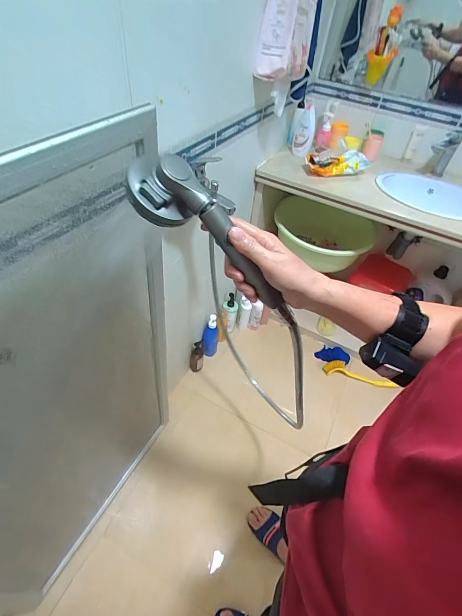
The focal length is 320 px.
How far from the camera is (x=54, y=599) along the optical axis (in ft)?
2.956

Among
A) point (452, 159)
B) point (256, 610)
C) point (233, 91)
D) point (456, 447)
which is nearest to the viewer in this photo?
point (456, 447)

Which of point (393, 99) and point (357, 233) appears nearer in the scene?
point (393, 99)

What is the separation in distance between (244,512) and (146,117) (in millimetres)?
1213

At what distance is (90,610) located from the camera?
90.4 centimetres

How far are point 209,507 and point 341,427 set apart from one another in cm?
86.4

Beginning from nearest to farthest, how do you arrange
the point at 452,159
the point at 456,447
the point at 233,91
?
the point at 456,447, the point at 233,91, the point at 452,159

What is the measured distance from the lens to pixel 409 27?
202.1cm

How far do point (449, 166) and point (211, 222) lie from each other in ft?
4.567

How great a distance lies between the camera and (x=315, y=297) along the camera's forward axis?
0.380m

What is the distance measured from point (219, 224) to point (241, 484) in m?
1.105

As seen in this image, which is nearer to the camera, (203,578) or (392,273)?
(203,578)

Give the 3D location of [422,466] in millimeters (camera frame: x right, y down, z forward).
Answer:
(131, 108, 215)

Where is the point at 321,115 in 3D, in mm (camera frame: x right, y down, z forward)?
(395, -835, 1368)

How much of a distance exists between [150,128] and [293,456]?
121.2 centimetres

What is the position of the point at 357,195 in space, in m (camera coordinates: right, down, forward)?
(0.540, -0.480, 1.341)

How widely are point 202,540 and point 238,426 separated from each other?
0.401 metres

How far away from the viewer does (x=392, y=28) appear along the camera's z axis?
1.123m

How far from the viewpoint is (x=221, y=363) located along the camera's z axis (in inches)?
58.62

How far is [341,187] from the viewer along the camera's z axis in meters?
1.303

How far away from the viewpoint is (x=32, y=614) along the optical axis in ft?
2.851

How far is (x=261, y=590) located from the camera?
97.6 cm

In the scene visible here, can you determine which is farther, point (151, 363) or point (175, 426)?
point (175, 426)
